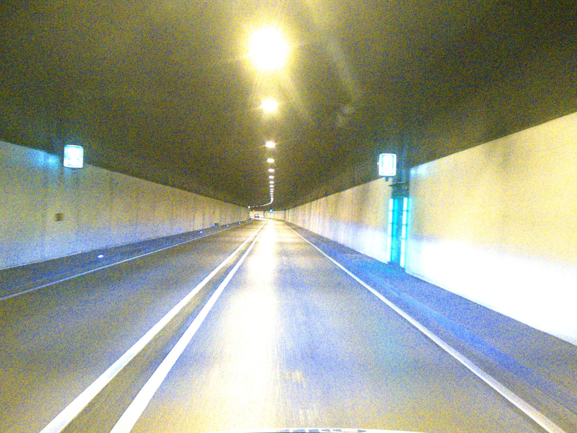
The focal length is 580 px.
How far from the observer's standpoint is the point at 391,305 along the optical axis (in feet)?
34.8

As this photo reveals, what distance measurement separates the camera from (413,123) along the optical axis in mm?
15370

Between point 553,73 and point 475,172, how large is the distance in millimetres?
3010

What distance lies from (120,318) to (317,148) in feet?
72.8

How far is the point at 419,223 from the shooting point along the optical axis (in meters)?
14.2

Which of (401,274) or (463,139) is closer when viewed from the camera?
(463,139)

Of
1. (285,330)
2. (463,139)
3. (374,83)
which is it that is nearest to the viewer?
(285,330)

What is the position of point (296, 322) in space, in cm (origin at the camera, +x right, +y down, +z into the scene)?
(12, 149, 864)

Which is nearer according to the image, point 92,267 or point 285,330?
point 285,330

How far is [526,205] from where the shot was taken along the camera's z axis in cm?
825

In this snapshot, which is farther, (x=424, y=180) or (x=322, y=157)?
(x=322, y=157)

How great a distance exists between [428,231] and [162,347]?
815 cm

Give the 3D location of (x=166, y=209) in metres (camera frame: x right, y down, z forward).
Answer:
(-6.82, -0.38, 32.51)

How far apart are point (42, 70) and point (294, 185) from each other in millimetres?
51144

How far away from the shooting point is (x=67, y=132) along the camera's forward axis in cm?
1659

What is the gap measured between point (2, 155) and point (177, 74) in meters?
4.58

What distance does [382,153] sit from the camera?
1975 cm

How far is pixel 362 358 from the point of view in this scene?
651 centimetres

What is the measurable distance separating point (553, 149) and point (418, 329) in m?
2.94

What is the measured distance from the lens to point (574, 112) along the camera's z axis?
7054 mm

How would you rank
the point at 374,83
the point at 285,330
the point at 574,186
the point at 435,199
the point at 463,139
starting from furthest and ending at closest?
the point at 374,83
the point at 435,199
the point at 463,139
the point at 285,330
the point at 574,186

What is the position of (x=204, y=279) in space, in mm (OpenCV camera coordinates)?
(-1983, 1410, 13765)

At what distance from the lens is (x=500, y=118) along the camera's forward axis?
371 inches
